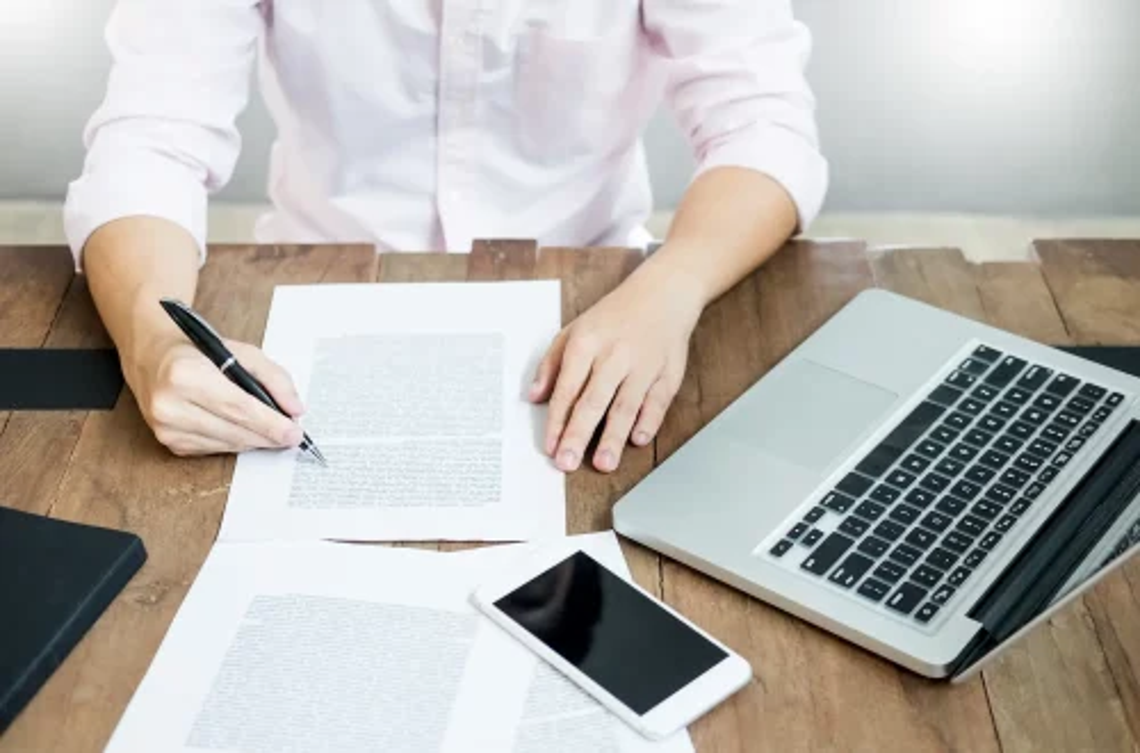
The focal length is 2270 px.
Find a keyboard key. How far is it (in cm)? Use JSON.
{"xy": [901, 439], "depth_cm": 135.9}
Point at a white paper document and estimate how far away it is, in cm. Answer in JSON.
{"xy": [406, 418], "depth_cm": 140.3}
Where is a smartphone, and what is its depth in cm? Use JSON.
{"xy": [614, 640], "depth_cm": 122.7}
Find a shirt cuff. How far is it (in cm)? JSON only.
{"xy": [135, 199], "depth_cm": 155.7}
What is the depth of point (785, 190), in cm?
160.6
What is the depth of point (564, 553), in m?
1.287
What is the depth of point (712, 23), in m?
1.646
